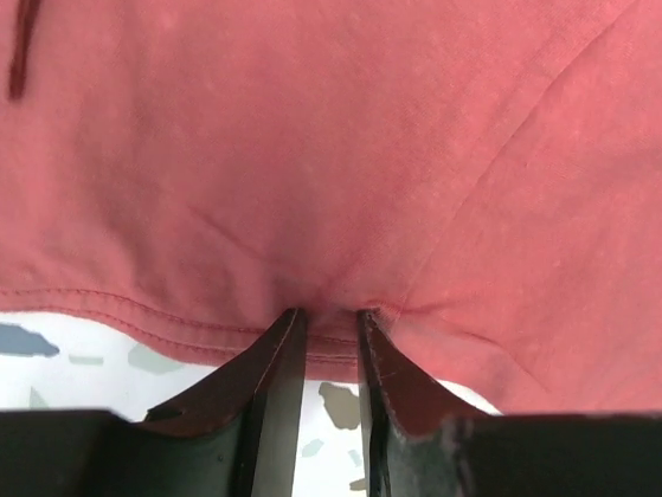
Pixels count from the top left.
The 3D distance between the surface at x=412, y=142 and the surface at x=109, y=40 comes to 8 cm.
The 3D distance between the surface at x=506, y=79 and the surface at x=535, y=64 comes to 1 cm.
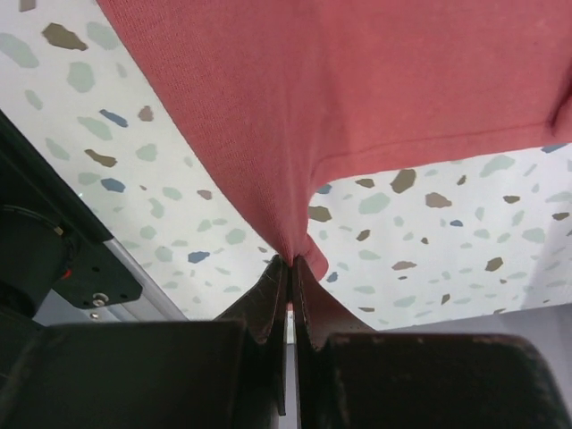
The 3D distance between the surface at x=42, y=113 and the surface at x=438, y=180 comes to 26 cm.
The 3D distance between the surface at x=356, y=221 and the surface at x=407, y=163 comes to 6 cm.
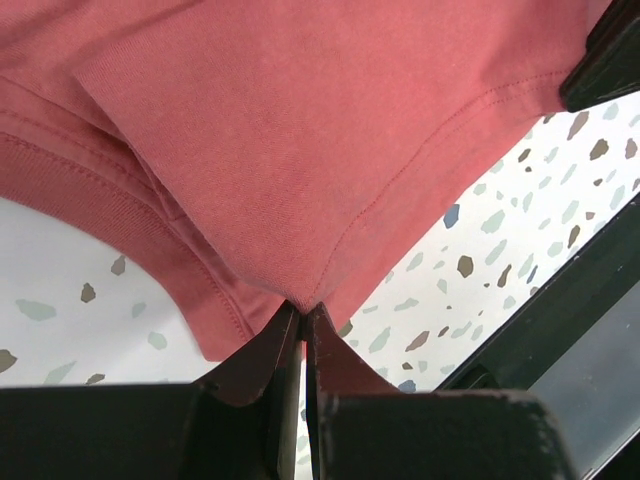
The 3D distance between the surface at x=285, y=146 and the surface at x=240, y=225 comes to 3 cm.
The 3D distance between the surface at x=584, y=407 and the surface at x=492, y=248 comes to 36 cm.
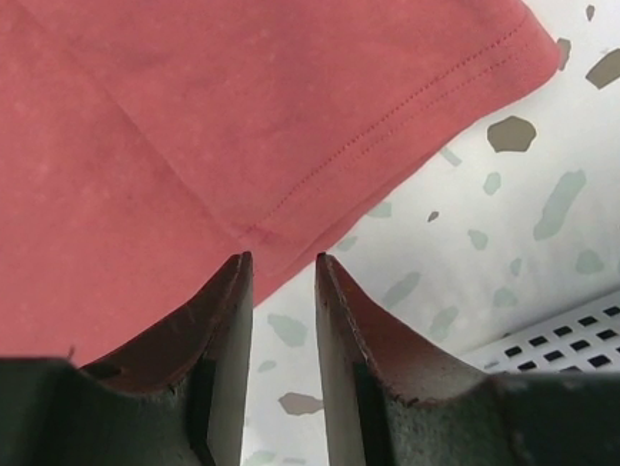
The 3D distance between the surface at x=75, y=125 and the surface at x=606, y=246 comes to 22 cm.
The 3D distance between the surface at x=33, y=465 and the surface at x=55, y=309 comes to 20 cm.
